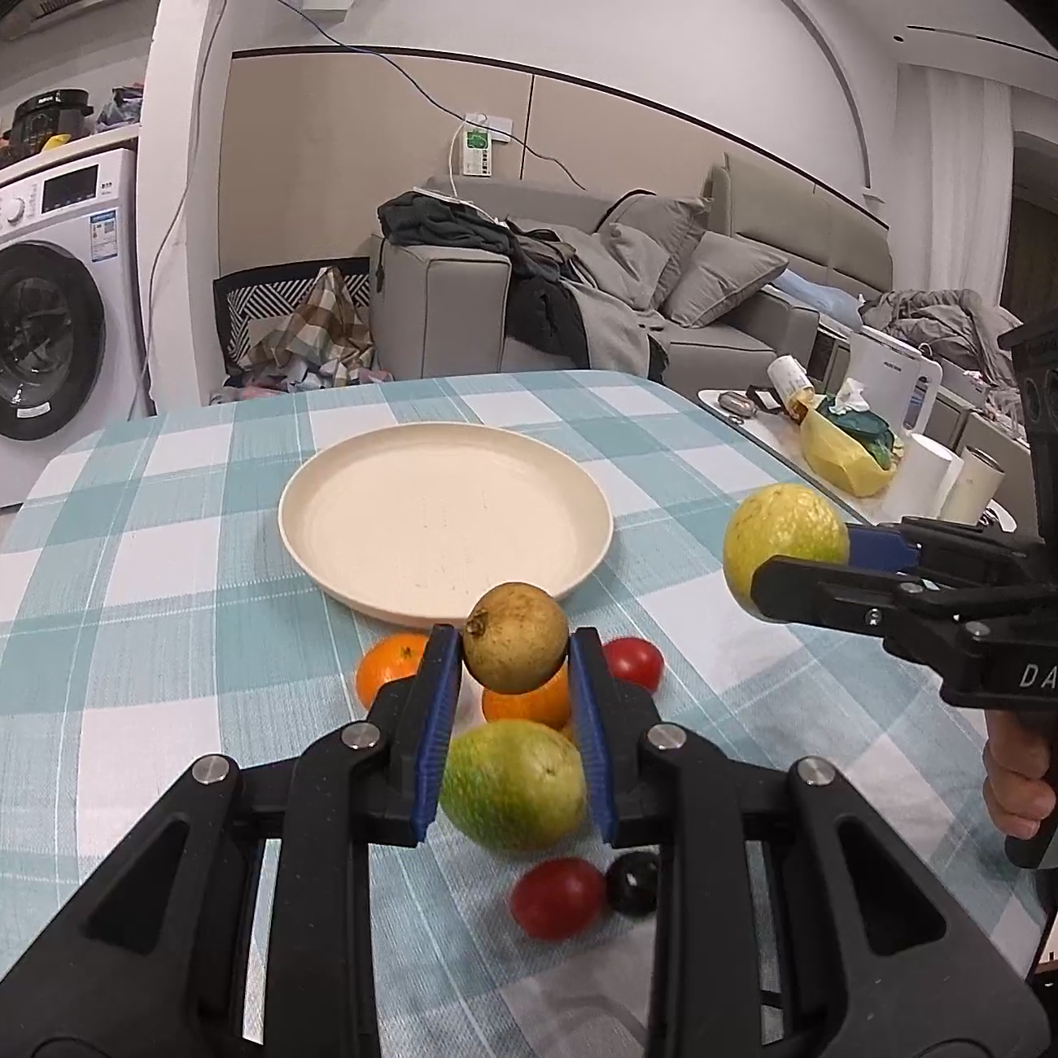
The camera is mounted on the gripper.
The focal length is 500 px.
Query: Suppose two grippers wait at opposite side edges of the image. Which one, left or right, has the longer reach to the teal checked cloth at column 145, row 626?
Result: Right.
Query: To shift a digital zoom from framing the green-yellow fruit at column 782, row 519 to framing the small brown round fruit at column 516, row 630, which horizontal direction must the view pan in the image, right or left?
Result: Left.
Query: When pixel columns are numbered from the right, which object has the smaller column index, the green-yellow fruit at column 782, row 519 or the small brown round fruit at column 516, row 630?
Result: The green-yellow fruit.
